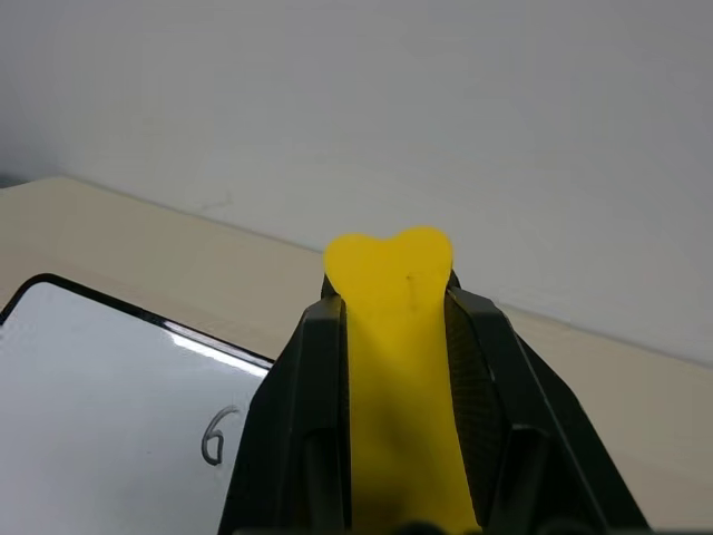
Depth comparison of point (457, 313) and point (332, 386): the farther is point (457, 313).
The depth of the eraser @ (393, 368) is 4 inches.
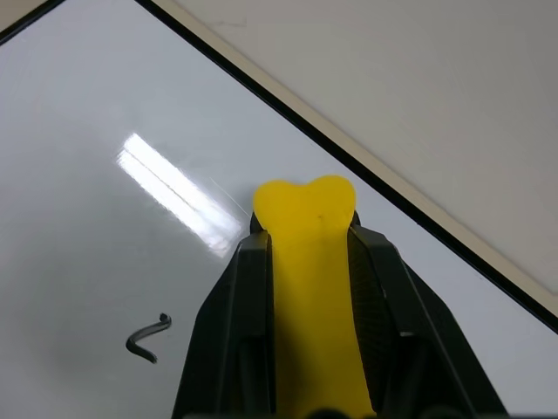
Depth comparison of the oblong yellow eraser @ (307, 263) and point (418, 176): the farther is point (418, 176).
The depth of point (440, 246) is 5 inches.
